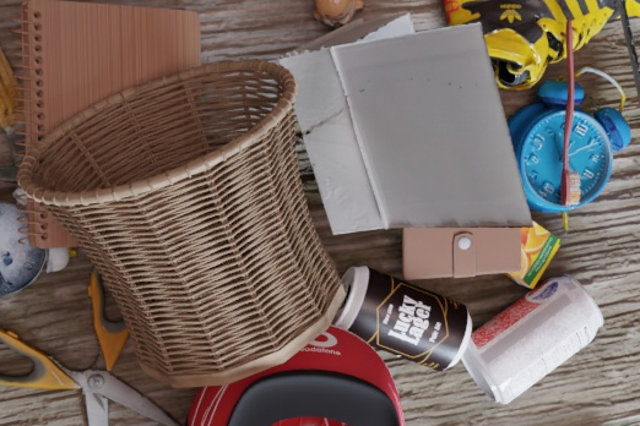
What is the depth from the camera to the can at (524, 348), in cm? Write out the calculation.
Edge pixels: (473, 380), (590, 295)
Real size parallel to the image plane ≈ 14.6 cm
Apparent size = √((590 - 473)² + (380 - 295)²) = 145 px
Focal length ≈ 1130 px
Depth = focal length · real size / apparent size = 1130 · 14.6 / 145 = 113.8 cm
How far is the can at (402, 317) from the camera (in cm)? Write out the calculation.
Edge pixels: (342, 282), (471, 332)
Real size parallel to the image plane ≈ 13.5 cm
Apparent size = √((471 - 342)² + (332 - 282)²) = 138 px
Depth = focal length · real size / apparent size = 1130 · 13.5 / 138 = 110.5 cm
